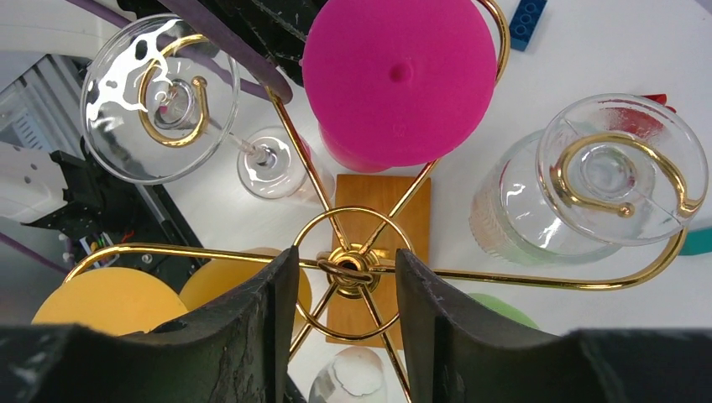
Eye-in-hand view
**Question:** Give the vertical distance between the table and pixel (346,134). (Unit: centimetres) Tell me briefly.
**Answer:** It's 34.1 centimeters up.

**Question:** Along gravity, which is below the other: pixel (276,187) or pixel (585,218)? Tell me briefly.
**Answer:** Pixel (276,187) is lower.

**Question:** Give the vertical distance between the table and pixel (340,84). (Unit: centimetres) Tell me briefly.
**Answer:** Its height is 34.4 centimeters.

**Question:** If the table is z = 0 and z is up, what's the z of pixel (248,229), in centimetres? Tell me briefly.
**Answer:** Its height is 0.0 centimeters.

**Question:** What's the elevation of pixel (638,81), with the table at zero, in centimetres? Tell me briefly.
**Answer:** Its height is 0.0 centimeters.

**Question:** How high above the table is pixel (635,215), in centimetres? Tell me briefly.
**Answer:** Its height is 33.3 centimeters.

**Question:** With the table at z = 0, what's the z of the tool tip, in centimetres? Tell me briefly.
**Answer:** The tips are 32.6 centimeters up.

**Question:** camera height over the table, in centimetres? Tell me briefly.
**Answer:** The camera is at 47.4 centimeters.

